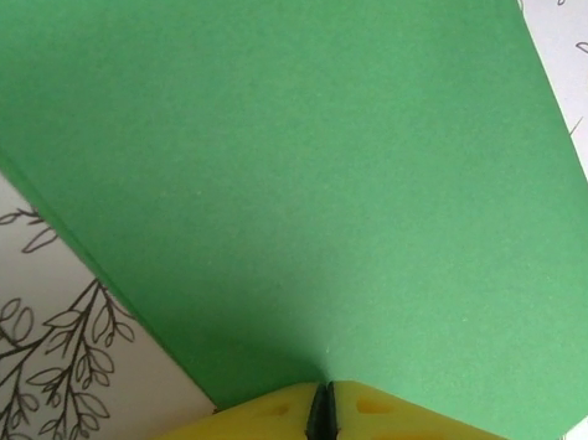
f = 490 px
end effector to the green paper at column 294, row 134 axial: 1 cm
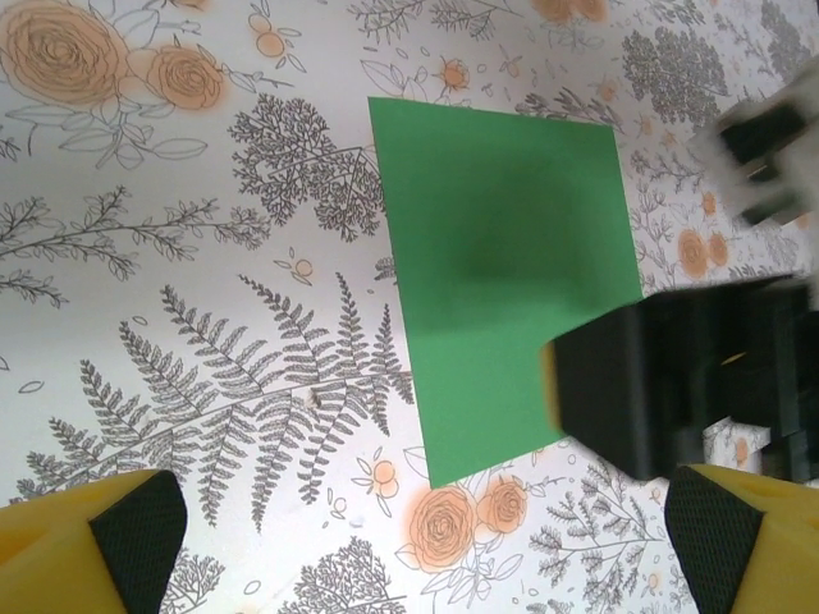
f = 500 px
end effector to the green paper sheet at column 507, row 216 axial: 21 cm
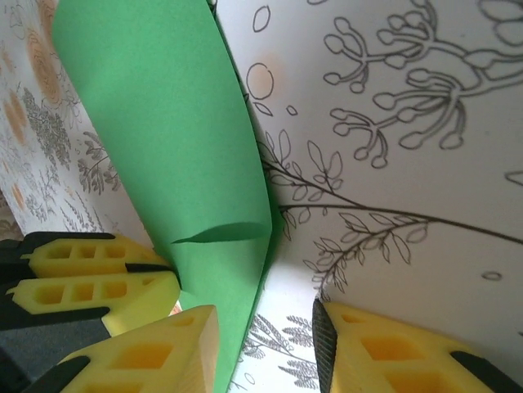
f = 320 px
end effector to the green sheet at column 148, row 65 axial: 5 cm
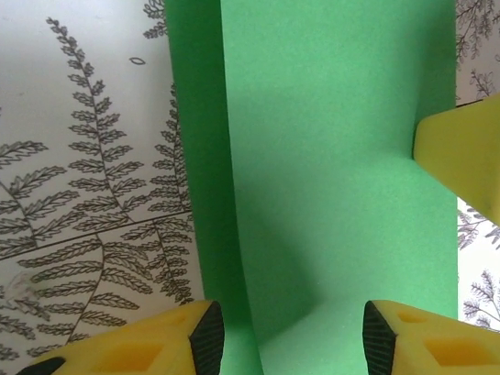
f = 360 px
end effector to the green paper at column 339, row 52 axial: 4 cm
